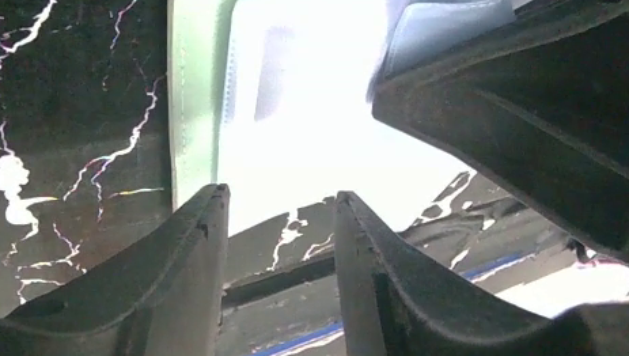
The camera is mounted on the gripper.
(1) So how far away from us is the spot at pixel <328, 61> in this picture in millimeters? A rough figure will do.
Solution: 165 mm
(2) So how far away from us is the spot at pixel <311, 222> in this picture in millimeters? A rough figure will do.
Solution: 239 mm
(3) So how far away from us is the spot at pixel <383, 233> in this picture in millimeters? A rough figure will do.
Solution: 112 mm
(4) So how far away from us is the spot at pixel <277, 116> in this picture in millimeters? A rough figure will do.
Solution: 173 mm
(5) So how far away from us is the spot at pixel <59, 74> in this picture in millimeters? A rough figure will do.
Solution: 128 mm
(6) So how far away from us is the spot at pixel <470, 219> in this picture in millimeters? A rough figure will do.
Solution: 326 mm
(7) How far is the spot at pixel <311, 222> to the spot at pixel <277, 116> in millimeters? A rough figure will do.
Solution: 76 mm
